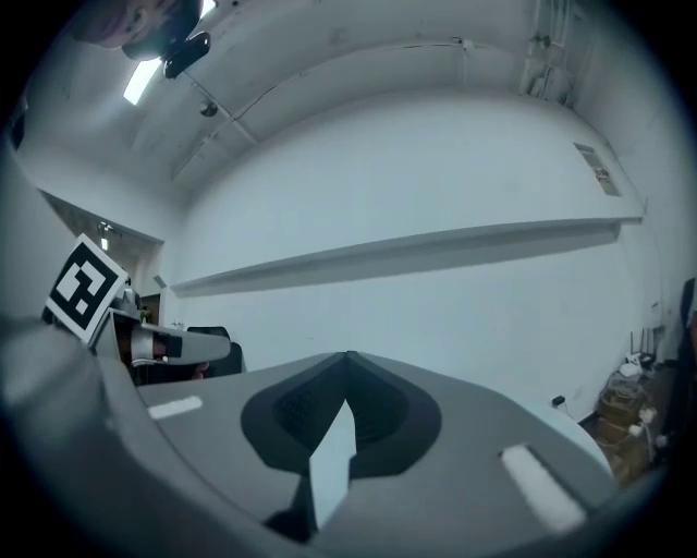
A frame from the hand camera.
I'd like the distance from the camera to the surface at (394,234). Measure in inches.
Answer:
31
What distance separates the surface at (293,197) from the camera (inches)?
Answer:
42
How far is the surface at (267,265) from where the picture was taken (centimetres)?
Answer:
108
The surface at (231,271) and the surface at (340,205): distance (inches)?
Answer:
40
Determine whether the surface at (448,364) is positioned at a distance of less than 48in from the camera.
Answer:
yes
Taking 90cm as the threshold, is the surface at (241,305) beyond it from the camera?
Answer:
yes
